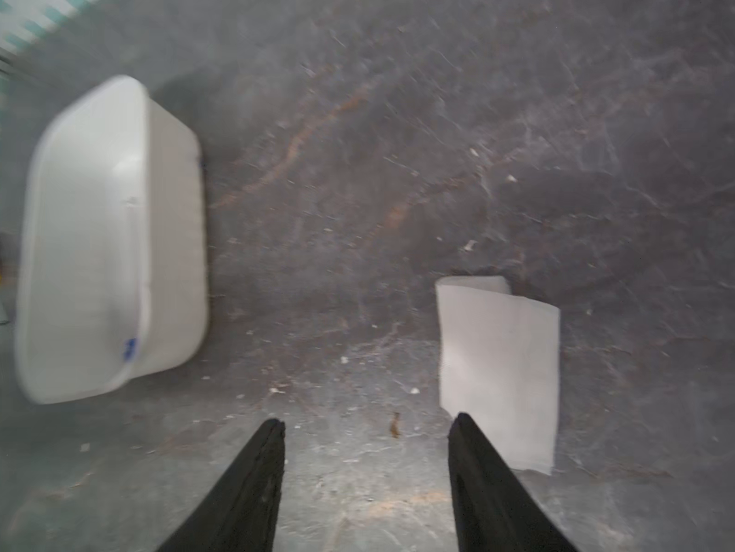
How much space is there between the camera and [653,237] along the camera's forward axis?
17.0 cm

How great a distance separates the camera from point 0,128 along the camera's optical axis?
0.499 meters

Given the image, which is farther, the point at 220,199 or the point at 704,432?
the point at 220,199

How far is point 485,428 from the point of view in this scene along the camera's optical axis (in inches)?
7.36

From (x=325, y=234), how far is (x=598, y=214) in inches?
7.05

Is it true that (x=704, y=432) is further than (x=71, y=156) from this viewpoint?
No

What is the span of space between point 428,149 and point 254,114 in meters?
0.175

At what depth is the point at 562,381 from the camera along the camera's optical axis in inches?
6.99

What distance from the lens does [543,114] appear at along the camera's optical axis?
0.197 metres

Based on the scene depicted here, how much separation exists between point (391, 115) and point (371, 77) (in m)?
0.040

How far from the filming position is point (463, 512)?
3.33 inches

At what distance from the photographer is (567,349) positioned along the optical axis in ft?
0.585

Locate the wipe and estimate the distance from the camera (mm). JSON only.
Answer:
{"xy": [499, 368], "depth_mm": 187}

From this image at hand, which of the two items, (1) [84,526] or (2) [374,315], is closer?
(2) [374,315]

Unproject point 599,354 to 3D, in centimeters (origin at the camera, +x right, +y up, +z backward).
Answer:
(12.7, -4.0, -17.3)

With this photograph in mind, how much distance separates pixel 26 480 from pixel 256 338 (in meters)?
0.344

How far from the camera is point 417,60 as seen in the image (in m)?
0.234

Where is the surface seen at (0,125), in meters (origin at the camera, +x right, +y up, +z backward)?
(-0.620, 0.236, -0.500)
